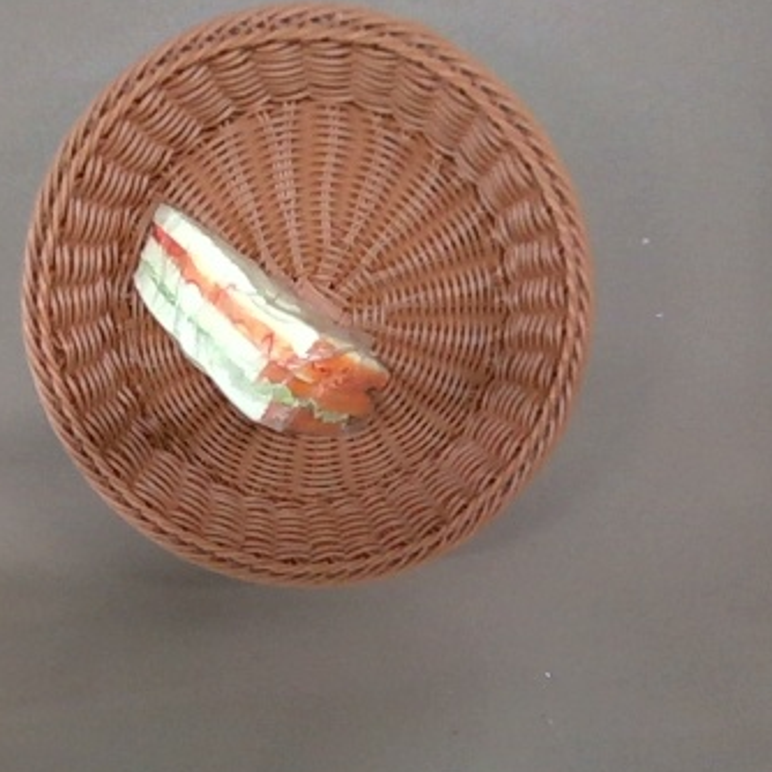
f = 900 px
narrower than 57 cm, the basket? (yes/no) Yes
